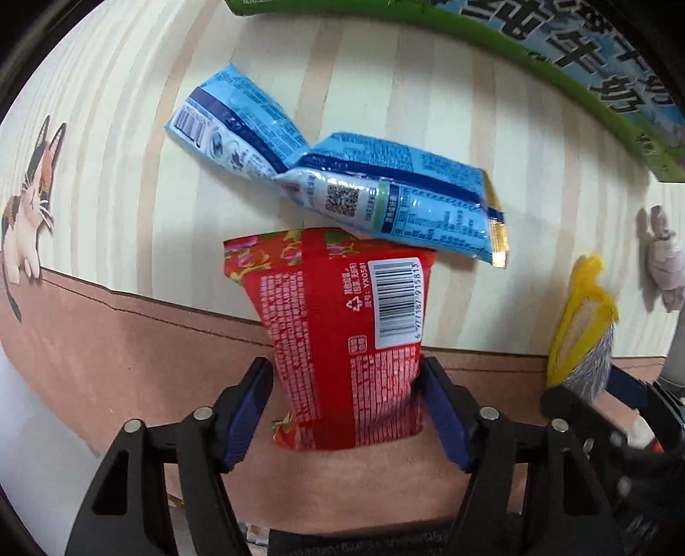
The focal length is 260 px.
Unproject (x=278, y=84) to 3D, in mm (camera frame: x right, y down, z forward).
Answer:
(-28, -88, 83)

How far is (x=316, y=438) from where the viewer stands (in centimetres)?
10.6

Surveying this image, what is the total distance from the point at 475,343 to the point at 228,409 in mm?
109

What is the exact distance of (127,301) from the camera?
0.108 metres

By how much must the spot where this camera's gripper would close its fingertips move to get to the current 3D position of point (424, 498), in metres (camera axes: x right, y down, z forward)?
(0.062, 0.125, 0.017)

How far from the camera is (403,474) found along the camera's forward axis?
137mm

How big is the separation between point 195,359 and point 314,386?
66mm

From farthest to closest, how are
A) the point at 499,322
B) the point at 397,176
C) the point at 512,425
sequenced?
the point at 499,322
the point at 397,176
the point at 512,425

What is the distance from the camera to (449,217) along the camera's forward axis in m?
0.085

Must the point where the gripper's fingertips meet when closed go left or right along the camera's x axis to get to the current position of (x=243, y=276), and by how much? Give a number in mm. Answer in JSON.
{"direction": "left", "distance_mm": 36}

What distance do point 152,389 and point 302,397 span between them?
10.4cm

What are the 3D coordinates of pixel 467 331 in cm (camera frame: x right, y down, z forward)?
(5.7, 1.9, 11.1)

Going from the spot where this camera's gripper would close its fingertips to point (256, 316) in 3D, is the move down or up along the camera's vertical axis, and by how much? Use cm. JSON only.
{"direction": "up", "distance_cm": 2.4}

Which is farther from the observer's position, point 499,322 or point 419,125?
point 499,322

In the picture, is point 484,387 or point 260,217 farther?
point 484,387

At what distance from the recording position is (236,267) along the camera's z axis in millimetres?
91

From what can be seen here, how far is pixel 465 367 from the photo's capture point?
11.8 centimetres

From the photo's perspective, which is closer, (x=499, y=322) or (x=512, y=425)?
(x=512, y=425)

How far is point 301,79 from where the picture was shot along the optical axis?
0.083 meters

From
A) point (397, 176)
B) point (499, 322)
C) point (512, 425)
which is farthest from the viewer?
point (499, 322)

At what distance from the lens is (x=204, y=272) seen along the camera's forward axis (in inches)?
4.08

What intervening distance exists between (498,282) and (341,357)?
7.7cm

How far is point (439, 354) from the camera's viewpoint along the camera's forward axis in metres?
0.117

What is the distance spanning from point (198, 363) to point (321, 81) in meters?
0.143

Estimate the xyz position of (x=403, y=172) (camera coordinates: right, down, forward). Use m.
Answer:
(0.021, -0.042, 0.083)

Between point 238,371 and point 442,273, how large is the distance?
0.104 m

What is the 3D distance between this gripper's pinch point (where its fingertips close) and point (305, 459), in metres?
0.069
